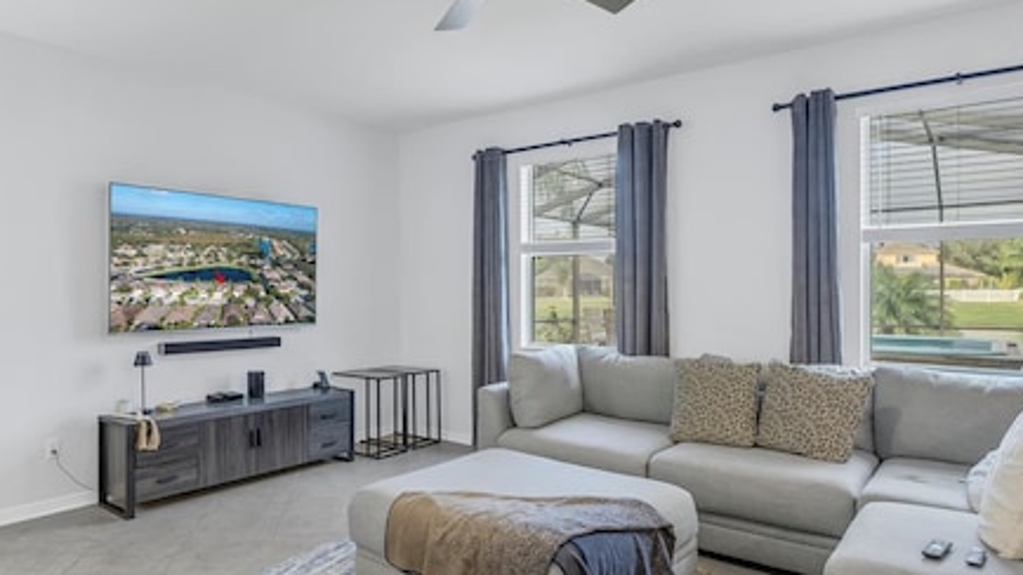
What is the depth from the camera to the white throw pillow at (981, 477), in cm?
260.7
